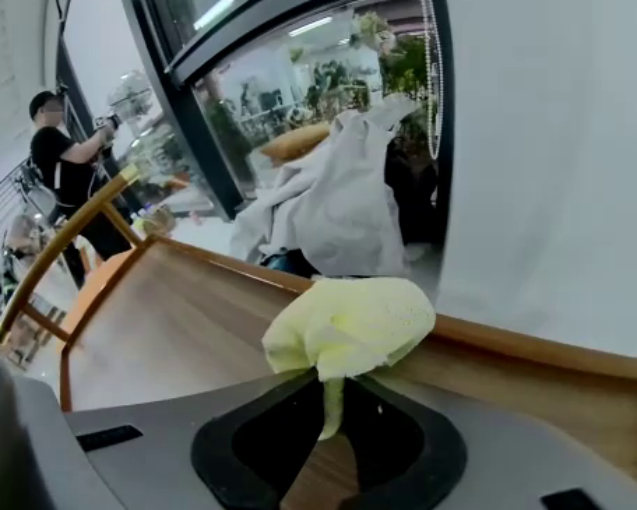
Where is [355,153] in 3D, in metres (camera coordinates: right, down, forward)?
(0.056, -0.161, 0.313)

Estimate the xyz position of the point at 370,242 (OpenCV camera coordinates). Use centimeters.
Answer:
(7.8, -1.9, 30.7)

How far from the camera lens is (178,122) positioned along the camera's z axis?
679mm

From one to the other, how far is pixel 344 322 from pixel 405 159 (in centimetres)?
46.2

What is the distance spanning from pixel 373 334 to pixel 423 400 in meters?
0.038

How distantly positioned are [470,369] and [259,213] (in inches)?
21.50

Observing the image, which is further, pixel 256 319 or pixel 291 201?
pixel 291 201

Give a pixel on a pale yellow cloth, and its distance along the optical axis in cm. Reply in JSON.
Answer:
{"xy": [349, 323], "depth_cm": 10.0}

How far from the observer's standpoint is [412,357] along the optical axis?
0.317ft

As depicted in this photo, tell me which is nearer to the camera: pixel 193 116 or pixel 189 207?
pixel 193 116

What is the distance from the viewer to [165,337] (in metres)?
0.176

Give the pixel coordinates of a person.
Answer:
[64, 171]

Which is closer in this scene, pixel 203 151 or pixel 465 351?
pixel 465 351

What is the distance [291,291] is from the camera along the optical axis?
0.506 feet

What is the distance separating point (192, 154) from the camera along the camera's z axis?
0.767 m

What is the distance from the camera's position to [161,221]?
1147mm

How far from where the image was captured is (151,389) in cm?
14.0

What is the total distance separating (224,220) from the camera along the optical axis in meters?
0.995

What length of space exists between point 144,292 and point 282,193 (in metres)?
0.357
